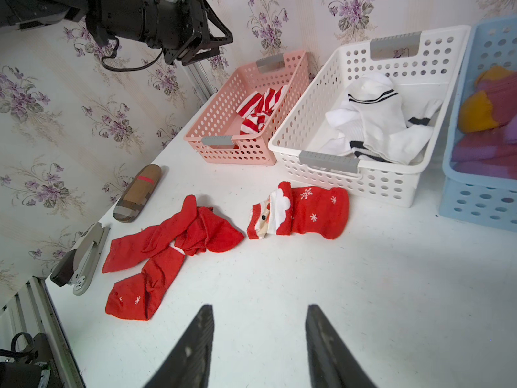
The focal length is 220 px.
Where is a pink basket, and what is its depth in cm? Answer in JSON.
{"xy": [213, 138], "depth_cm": 43.1}
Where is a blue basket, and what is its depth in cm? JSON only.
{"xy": [487, 201], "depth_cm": 21.2}
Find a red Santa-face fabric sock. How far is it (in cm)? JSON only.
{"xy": [125, 306], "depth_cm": 36.4}
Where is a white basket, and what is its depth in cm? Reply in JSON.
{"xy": [423, 74], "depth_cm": 39.9}
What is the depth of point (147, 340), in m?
0.325
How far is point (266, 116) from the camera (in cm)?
46.1
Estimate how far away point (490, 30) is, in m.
0.315
